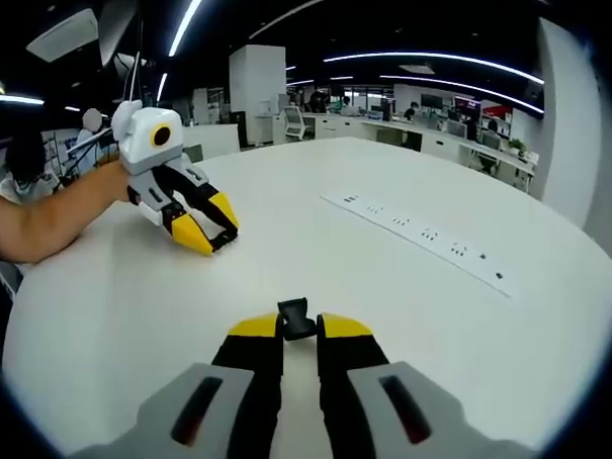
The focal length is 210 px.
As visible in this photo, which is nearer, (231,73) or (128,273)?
(128,273)

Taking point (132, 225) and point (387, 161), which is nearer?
point (132, 225)

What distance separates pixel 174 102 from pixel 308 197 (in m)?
5.884

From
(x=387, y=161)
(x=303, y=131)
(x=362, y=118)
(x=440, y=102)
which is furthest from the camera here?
(x=440, y=102)

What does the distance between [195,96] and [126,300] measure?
5961 mm

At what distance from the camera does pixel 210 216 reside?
0.229 m

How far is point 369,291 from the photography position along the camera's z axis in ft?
0.528

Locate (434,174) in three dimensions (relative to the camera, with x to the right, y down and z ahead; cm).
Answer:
(31.4, -13.1, 44.1)

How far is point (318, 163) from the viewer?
48.3cm

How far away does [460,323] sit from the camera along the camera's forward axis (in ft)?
0.401

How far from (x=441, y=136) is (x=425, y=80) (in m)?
4.052

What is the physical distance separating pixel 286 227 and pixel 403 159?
48.3 cm

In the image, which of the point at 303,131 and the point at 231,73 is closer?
the point at 303,131

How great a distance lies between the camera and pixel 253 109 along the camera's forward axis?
13.027 feet

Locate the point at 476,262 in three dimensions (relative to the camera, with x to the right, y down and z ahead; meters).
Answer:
(0.188, 0.037, 0.177)

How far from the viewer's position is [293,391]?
0.095 metres

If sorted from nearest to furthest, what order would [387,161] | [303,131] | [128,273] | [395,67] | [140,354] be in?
[140,354], [128,273], [387,161], [303,131], [395,67]

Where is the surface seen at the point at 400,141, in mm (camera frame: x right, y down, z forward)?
(1346, -1245, 2644)

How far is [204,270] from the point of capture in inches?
7.11

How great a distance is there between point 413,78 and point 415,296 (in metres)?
6.089

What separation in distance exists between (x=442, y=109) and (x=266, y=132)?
3.998 m

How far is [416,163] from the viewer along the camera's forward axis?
52.1cm

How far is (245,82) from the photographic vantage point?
3.651 metres
